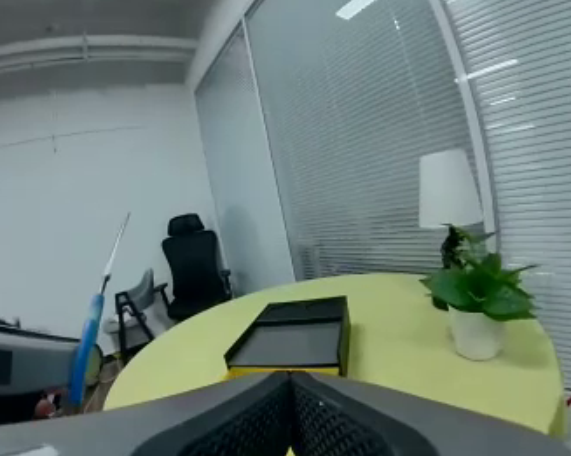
Query: Work out whether the surface at column 224, row 221 or the container at column 292, row 336 is the more distant one. (Use 'NOT_FOUND' if it's out of view.)
Result: surface at column 224, row 221
Query: The surface at column 126, row 21 is further than the surface at column 507, row 63 by how much, in inches? Number only.
Result: 57.8
Query: Looking at this photo, what's the depth of the surface at column 301, row 2, in inches? Number only.
Result: 42.9
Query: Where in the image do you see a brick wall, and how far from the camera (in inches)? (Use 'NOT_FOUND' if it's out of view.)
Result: NOT_FOUND
